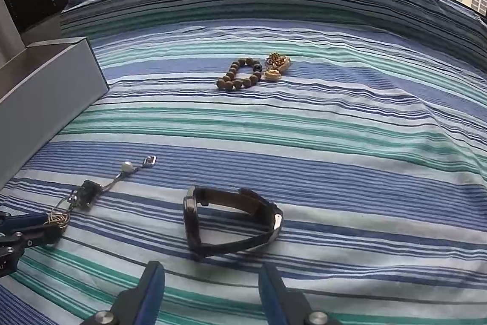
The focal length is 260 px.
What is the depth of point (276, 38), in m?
0.392
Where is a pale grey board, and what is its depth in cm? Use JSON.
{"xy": [14, 113], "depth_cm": 26.0}
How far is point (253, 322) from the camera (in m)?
0.160
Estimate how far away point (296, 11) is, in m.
0.438
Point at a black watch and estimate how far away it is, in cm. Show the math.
Location: (264, 211)
Edge pixels: (184, 222), (282, 219)
Apparent size = √((282 - 184)² + (222 - 219)²) = 98 px
Real size ≈ 7.0 cm
Depth = focal length × real size / apparent size = 260 × 7.0 / 98 = 18.6 cm
